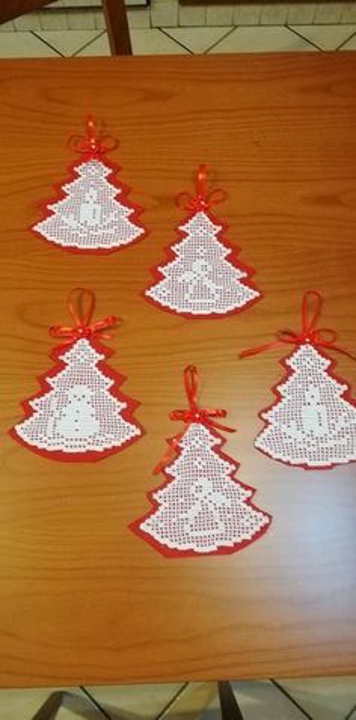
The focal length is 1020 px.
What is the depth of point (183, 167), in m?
1.308
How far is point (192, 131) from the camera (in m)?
1.338
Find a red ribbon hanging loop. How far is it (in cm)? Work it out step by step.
Pixel: (190, 416)
Endpoints: (157, 473), (196, 369)
Size in pixels = √((196 - 157)² + (473 - 369)²) = 111 px
Actual size ≈ 12.3 cm
Depth = focal length × actual size / size in pixels = 1020 × 12.3 / 111 = 113.0 cm
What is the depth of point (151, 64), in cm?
138.9
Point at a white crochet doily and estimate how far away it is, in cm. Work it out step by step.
Pixel: (202, 500)
Endpoints: (193, 424), (208, 552)
Size in pixels = √((208 - 193)² + (552 - 424)²) = 129 px
Actual size ≈ 13.7 cm
Depth = focal length × actual size / size in pixels = 1020 × 13.7 / 129 = 108.3 cm
